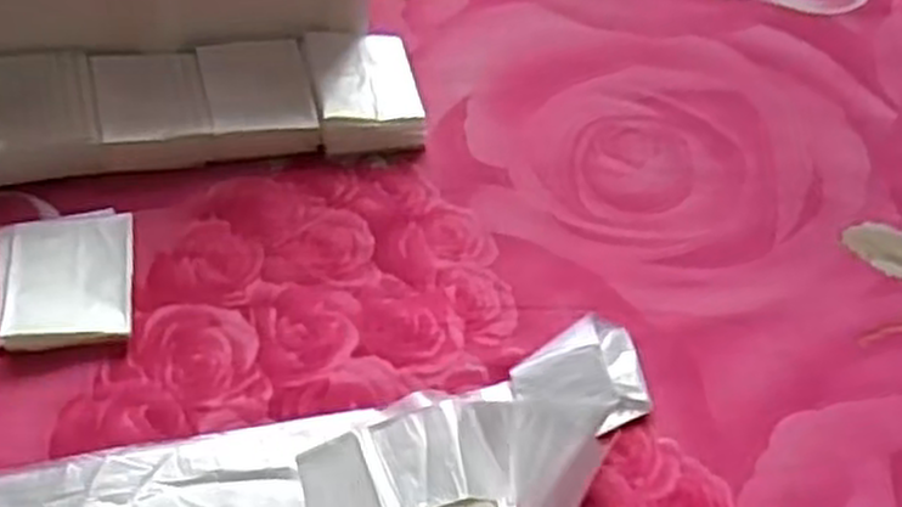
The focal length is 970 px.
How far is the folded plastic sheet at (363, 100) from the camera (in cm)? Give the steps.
Edge pixels: (314, 94), (420, 94)
Real size ≈ 6.6 cm
Size in the image = 420 − 314 = 106 px
Distance = focal length × real size / size in the image = 970 × 6.6 / 106 = 60.4 cm
